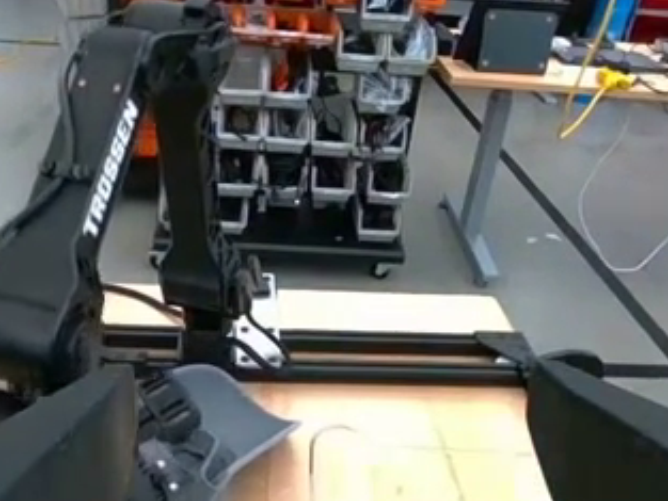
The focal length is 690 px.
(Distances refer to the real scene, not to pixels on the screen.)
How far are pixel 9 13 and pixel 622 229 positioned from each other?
4.487m

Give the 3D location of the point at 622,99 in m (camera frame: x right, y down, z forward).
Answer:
(0.904, -0.478, 2.296)

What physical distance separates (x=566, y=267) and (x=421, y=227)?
0.585 metres

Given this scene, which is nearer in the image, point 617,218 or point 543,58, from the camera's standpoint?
point 543,58

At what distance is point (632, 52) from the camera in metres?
2.594

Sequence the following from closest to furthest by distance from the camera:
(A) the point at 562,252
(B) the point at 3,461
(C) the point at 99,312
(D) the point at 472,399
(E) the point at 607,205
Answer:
(B) the point at 3,461 < (C) the point at 99,312 < (D) the point at 472,399 < (A) the point at 562,252 < (E) the point at 607,205

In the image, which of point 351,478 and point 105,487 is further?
point 351,478

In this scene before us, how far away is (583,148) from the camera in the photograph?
155.61 inches

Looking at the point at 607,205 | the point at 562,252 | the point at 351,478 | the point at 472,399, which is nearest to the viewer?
the point at 351,478

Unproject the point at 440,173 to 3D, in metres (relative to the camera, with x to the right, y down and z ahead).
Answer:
(0.507, -0.371, 3.438)

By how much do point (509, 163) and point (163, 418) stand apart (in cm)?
341.6

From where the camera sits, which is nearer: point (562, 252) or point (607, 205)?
point (562, 252)

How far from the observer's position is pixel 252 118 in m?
2.292

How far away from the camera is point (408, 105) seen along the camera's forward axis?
2.329 metres

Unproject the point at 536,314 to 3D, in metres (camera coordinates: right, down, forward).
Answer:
(0.701, 0.227, 2.490)

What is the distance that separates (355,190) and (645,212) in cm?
162.5

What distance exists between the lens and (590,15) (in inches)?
163.74

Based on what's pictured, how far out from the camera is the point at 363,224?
2498 mm

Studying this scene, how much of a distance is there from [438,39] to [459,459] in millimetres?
1881

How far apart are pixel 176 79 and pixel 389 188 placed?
1.995 meters

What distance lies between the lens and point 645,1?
457.2 cm

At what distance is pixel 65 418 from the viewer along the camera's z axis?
7.9 cm

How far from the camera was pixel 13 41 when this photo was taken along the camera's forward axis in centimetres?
459.7
